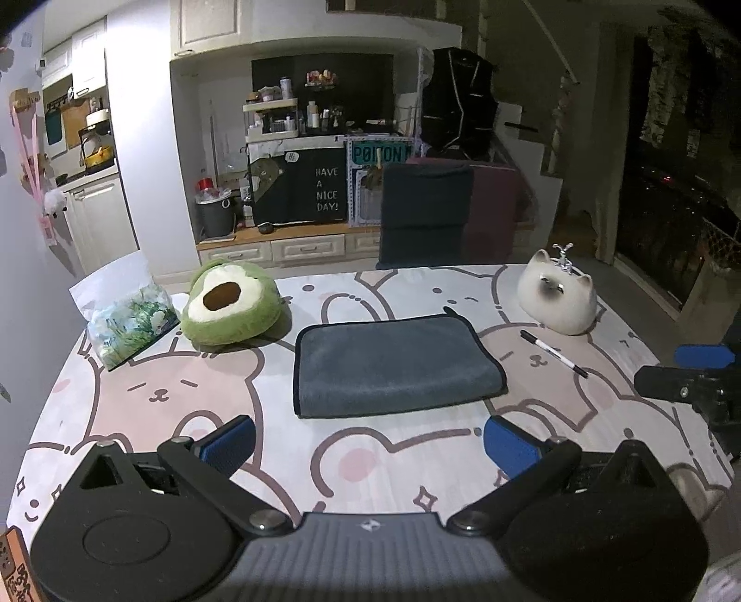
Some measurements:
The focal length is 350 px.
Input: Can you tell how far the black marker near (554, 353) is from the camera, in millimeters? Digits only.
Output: 541
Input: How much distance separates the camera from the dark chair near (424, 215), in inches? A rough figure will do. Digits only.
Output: 51
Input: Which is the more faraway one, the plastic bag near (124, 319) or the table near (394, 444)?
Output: plastic bag
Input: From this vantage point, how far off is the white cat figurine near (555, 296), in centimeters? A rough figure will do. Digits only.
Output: 56
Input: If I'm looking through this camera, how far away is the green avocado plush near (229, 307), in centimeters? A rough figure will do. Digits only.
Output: 50
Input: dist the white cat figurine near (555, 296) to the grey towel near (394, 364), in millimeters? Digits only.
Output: 330
